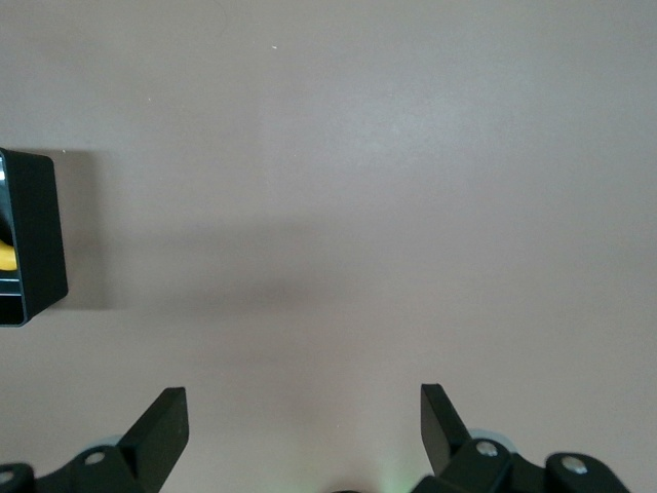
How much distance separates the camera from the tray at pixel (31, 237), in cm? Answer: Approximately 53.7 centimeters.
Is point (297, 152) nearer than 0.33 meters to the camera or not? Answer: Nope.
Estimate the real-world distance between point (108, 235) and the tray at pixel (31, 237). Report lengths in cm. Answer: Approximately 10.5 centimeters.
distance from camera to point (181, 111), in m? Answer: Approximately 0.585 meters.
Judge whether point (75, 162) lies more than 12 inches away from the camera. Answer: Yep.
